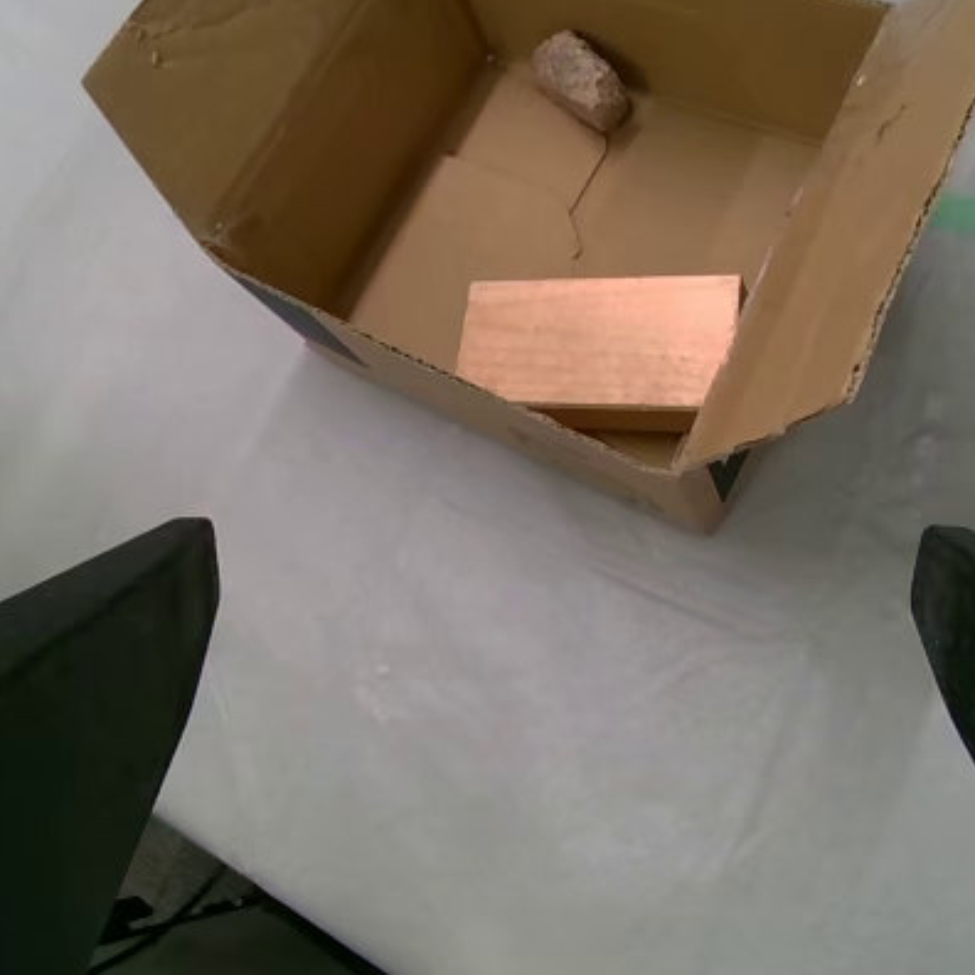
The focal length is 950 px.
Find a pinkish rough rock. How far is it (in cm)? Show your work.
Pixel: (574, 75)
Edges: (561, 104), (603, 59)
Apparent size = sqrt((603 - 561)^2 + (104 - 59)^2) = 62 px
Physical size ≈ 3.2 cm
Distance from the camera = focal length * physical size / apparent size = 950 * 3.2 / 62 = 49.0 cm
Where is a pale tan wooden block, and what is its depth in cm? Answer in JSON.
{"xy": [601, 353], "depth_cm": 41.5}
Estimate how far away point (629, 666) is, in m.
0.41
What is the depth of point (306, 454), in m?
0.49
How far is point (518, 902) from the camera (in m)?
0.39
